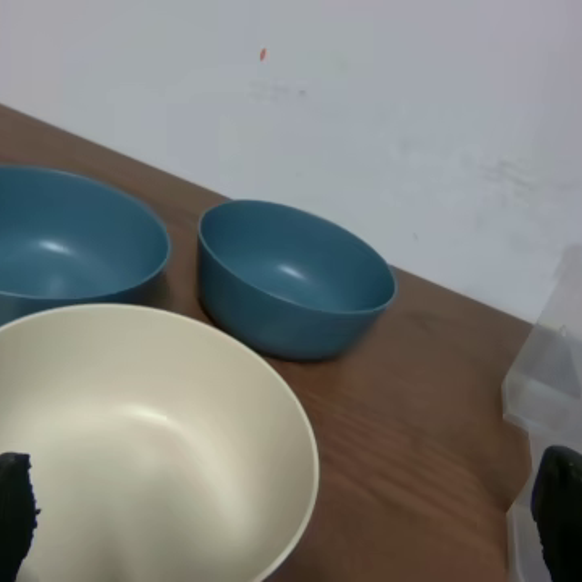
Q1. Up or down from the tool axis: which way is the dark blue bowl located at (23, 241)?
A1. down

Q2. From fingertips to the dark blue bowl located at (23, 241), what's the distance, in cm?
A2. 37.8 cm

